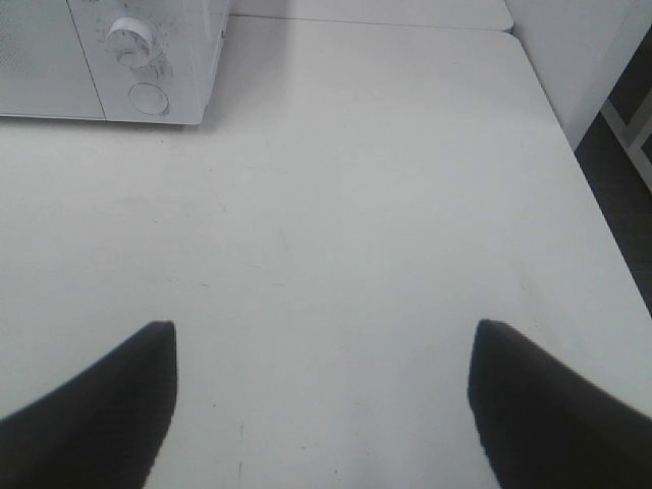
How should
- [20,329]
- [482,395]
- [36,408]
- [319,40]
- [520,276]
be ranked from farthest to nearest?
[319,40], [520,276], [20,329], [482,395], [36,408]

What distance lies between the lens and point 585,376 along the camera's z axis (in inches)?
15.17

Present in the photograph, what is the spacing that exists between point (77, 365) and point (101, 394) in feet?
1.058

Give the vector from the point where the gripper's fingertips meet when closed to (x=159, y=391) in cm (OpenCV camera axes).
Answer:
(-3.4, 0.3, -1.5)

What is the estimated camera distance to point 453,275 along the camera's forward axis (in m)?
0.435

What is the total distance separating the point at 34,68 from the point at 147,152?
117 millimetres

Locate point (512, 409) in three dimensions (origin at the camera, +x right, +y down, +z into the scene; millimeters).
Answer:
(36, 36, 100)

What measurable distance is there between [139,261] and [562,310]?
1.151 feet

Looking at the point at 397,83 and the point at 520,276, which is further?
the point at 397,83

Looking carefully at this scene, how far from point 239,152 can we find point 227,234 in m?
0.106

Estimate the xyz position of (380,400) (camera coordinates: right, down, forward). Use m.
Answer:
(0.039, 0.124, 0.362)

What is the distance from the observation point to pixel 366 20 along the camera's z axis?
689 millimetres

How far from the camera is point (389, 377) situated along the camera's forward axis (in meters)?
0.374

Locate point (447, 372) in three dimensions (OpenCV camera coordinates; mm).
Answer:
(90, 109, 379)

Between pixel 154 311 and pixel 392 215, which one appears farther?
pixel 392 215

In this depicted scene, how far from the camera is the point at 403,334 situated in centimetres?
39.6

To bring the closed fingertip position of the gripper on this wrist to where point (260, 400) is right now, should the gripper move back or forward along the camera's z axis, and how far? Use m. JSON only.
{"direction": "forward", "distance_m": 0.236}

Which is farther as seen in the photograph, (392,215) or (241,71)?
(241,71)

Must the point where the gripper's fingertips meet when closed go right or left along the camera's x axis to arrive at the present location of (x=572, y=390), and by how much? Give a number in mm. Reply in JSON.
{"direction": "right", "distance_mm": 41}

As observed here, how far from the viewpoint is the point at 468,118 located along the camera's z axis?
0.574m

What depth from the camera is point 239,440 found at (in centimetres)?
34.0

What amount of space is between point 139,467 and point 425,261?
36.6cm

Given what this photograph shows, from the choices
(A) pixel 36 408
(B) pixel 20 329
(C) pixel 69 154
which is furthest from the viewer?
(C) pixel 69 154

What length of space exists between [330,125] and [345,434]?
1.051 feet

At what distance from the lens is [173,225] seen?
44.8 centimetres

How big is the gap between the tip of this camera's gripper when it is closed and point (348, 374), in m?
0.264

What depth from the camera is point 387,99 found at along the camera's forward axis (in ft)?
1.920
